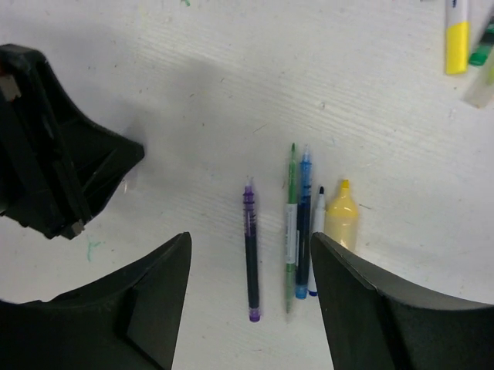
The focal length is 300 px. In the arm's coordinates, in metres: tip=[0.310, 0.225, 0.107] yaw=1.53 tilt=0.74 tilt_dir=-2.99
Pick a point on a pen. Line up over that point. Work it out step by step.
Pen: at (249, 204)
Spot straight below the gripper: (271, 194)
Error right in the picture ≈ -0.017 m
Error up in the picture ≈ -0.009 m
Picture right, in the arm's axes = (cos(yaw), sin(yaw)) = (cos(1.53), sin(1.53)) = (0.041, 0.999)
Picture up, in the arm's axes = (-sin(yaw), cos(yaw)) = (-0.999, 0.041)
Move = error right × picture right + error up × picture up = -0.017 × (0.041, 0.999) + (-0.009) × (-0.999, 0.041) = (0.008, -0.017) m
New position = tip + move = (0.310, 0.225) + (0.008, -0.017) = (0.318, 0.208) m
Distance to move = √(0.008² + (-0.017)²) = 0.019 m
Already lined up (within 0.02 m)? 0.019 < 0.02, so yes
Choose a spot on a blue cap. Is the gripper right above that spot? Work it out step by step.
Blue cap: at (301, 292)
Spot straight below the gripper: (271, 194)
Error right in the picture ≈ 0.026 m
Error up in the picture ≈ -0.079 m
Picture right, in the arm's axes = (cos(yaw), sin(yaw)) = (cos(1.53), sin(1.53)) = (0.041, 0.999)
Picture up, in the arm's axes = (-sin(yaw), cos(yaw)) = (-0.999, 0.041)
Move = error right × picture right + error up × picture up = 0.026 × (0.041, 0.999) + (-0.079) × (-0.999, 0.041) = (0.080, 0.023) m
New position = tip + move = (0.310, 0.225) + (0.080, 0.023) = (0.390, 0.248) m
Distance to move = √(0.080² + 0.023²) = 0.083 m
Lined up (within 0.02 m)? 0.083 ≥ 0.02, so no
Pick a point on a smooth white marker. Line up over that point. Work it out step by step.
Smooth white marker: at (319, 213)
Spot straight below the gripper: (271, 194)
Error right in the picture ≈ 0.038 m
Error up in the picture ≈ -0.013 m
Picture right, in the arm's axes = (cos(yaw), sin(yaw)) = (cos(1.53), sin(1.53)) = (0.041, 0.999)
Picture up, in the arm's axes = (-sin(yaw), cos(yaw)) = (-0.999, 0.041)
Move = error right × picture right + error up × picture up = 0.038 × (0.041, 0.999) + (-0.013) × (-0.999, 0.041) = (0.015, 0.037) m
New position = tip + move = (0.310, 0.225) + (0.015, 0.037) = (0.325, 0.262) m
Distance to move = √(0.015² + 0.037²) = 0.040 m
Already lined up (within 0.02 m)? 0.040 ≥ 0.02, so no
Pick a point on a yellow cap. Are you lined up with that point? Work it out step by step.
Yellow cap: at (458, 32)
Spot straight below the gripper: (271, 194)
Error right in the picture ≈ 0.123 m
Error up in the picture ≈ 0.112 m
Picture right, in the arm's axes = (cos(yaw), sin(yaw)) = (cos(1.53), sin(1.53)) = (0.041, 0.999)
Picture up, in the arm's axes = (-sin(yaw), cos(yaw)) = (-0.999, 0.041)
Move = error right × picture right + error up × picture up = 0.123 × (0.041, 0.999) + 0.112 × (-0.999, 0.041) = (-0.107, 0.127) m
New position = tip + move = (0.310, 0.225) + (-0.107, 0.127) = (0.203, 0.352) m
Distance to move = √((-0.107)² + 0.127²) = 0.166 m
Lined up (within 0.02 m)? 0.166 ≥ 0.02, so no
